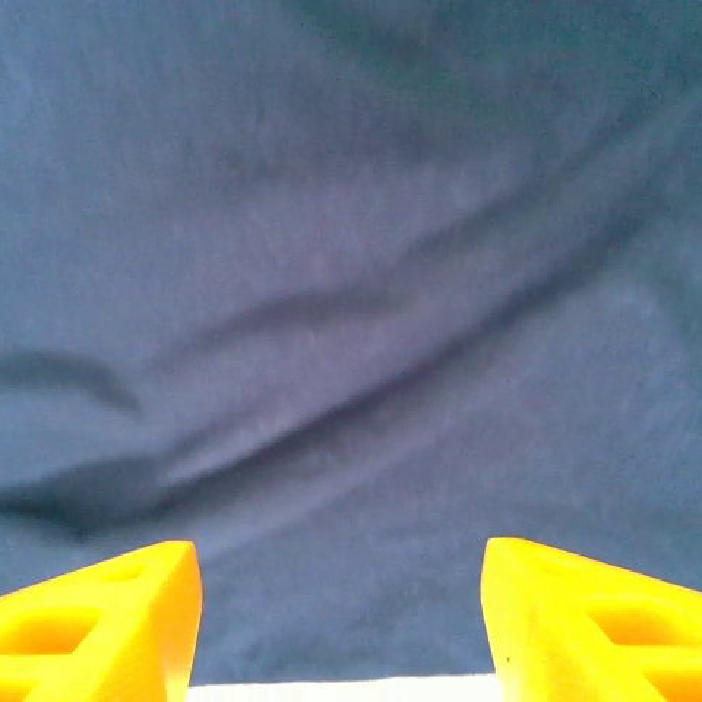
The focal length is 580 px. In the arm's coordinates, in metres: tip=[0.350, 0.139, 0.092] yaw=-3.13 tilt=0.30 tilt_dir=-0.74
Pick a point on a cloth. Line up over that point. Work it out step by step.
Cloth: at (338, 293)
Going straight down, the gripper lands at: (397, 405)
Error right in the picture: about -0.017 m
Error up in the picture: about 0.033 m
Picture right, in the arm's axes = (cos(yaw), sin(yaw)) = (cos(-3.13), sin(-3.13)) = (-1.000, -0.012)
Picture up, in the arm's axes = (-sin(yaw), cos(yaw)) = (0.012, -1.000)
Move = error right * picture right + error up * picture up = -0.017 * (-1.000, -0.012) + 0.033 * (0.012, -1.000) = (0.017, -0.033) m
Goal = tip + move = (0.350, 0.139) + (0.017, -0.033) = (0.367, 0.106) m
Length of the move = sqrt(0.017^2 + (-0.033)^2) = 0.037 m
Already lined up (within 0.02 m)? 0.037 >= 0.02, so no
